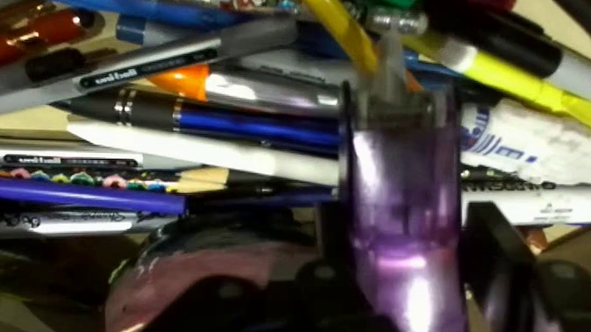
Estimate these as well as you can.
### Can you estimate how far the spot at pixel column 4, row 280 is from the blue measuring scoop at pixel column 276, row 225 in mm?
The camera can't see the blue measuring scoop from here.

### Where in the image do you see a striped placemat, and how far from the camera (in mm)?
No striped placemat in view, so I can't say.

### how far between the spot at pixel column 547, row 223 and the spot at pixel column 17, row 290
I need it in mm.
225 mm or so.

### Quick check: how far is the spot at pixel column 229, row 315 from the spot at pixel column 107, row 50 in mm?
About 135 mm, straight-line.

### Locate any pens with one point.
column 217, row 152

